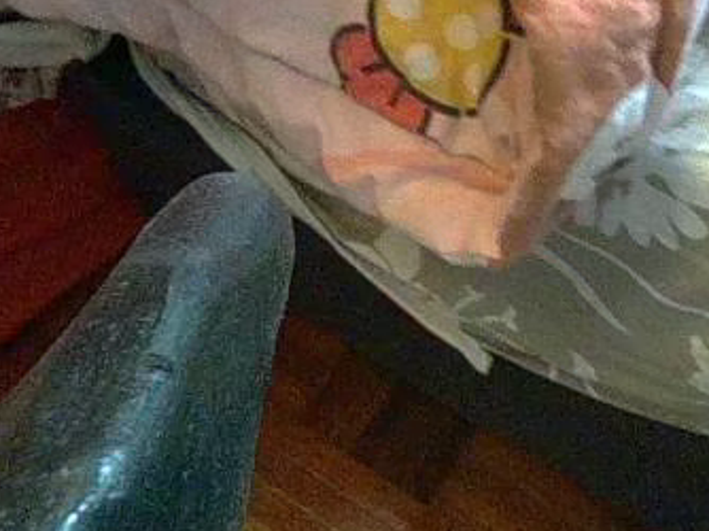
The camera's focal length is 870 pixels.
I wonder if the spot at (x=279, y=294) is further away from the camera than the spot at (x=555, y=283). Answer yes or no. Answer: No.
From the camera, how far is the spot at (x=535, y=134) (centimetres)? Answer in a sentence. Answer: From the lens, the spot at (x=535, y=134) is about 26 cm away.
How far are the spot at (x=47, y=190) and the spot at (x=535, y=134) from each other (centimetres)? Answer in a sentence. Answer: A straight line from the spot at (x=47, y=190) to the spot at (x=535, y=134) would be 55 cm long.
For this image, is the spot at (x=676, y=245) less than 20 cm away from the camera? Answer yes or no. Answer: No.
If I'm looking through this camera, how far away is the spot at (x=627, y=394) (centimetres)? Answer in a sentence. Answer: The spot at (x=627, y=394) has a depth from the camera of 44 cm.
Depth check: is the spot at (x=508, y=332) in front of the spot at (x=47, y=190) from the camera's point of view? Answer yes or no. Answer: Yes.
